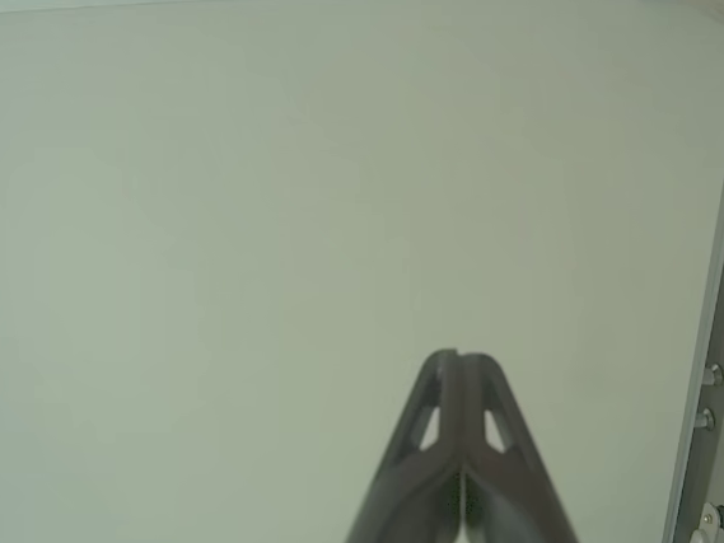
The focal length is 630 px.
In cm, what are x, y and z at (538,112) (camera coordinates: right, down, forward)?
(22.4, -20.0, 78.2)

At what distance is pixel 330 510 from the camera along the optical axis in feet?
3.405

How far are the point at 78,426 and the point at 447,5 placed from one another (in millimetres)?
809

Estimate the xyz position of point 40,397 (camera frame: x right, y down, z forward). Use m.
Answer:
(-0.479, 0.191, 0.982)

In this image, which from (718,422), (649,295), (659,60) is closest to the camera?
(659,60)

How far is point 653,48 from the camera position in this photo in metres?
0.742

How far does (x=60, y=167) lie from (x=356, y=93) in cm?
38.9

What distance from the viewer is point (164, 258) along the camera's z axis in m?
0.887

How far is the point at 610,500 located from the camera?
100.4 centimetres

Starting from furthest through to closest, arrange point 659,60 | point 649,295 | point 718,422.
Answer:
point 718,422
point 649,295
point 659,60

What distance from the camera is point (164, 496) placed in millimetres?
1043

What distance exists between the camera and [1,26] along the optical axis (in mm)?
790

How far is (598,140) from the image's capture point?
789 mm

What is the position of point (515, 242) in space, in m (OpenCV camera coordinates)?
(0.213, -0.040, 0.847)

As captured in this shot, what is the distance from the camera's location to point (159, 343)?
93.6 centimetres

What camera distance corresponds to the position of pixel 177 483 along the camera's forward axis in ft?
3.382

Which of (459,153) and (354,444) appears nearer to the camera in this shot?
(459,153)

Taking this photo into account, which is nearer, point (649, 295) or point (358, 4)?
point (358, 4)

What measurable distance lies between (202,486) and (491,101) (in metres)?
0.746

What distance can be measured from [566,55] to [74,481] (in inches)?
38.45

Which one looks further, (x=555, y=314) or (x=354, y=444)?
(x=354, y=444)

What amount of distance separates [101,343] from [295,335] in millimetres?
279

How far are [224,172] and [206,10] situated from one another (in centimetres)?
18.9
